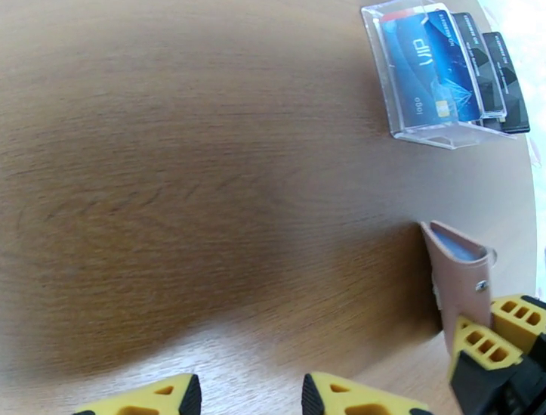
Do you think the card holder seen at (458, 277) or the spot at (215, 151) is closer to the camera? In the depth comparison of the card holder seen at (458, 277) and the spot at (215, 151), the closer one is the spot at (215, 151).
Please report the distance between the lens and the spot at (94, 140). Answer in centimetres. Looking through the camera, the spot at (94, 140) is about 10.9 cm away.
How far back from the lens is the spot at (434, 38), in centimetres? Relative to the camera, the spot at (434, 38) sits at a depth of 17.0 cm.
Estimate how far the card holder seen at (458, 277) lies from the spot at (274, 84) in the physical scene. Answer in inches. Taking depth into account, the spot at (274, 84) and the card holder seen at (458, 277) are 5.9 in apart.
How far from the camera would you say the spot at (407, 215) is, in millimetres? Along the camera's viewing axis, the spot at (407, 215) is 194 mm out.
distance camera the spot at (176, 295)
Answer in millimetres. Relative to the camera, the spot at (176, 295) sits at a depth of 121 mm.
